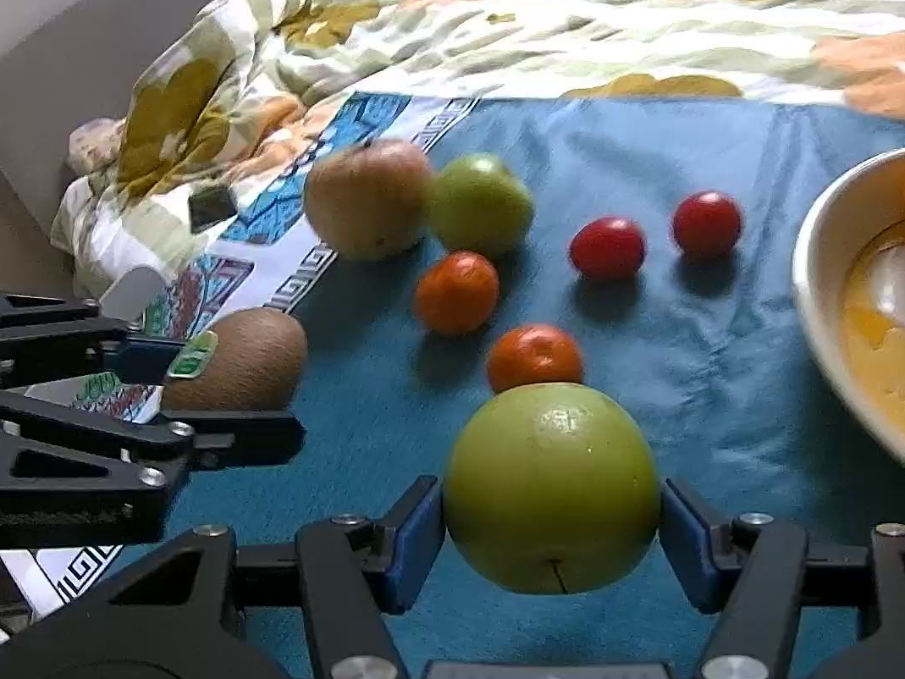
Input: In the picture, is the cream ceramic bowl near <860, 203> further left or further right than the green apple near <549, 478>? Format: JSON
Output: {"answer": "right"}
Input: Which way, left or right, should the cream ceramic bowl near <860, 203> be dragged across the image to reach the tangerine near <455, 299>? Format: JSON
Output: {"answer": "left"}
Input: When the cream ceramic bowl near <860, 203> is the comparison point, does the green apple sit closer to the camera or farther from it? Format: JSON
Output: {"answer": "closer"}
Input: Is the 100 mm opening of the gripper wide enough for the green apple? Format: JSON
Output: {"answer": true}
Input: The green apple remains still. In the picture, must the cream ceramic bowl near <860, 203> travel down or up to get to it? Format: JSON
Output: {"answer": "down"}
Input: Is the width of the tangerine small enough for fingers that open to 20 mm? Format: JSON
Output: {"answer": false}
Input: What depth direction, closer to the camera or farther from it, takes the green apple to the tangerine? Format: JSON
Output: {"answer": "farther"}
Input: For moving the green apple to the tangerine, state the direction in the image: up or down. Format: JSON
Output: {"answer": "up"}
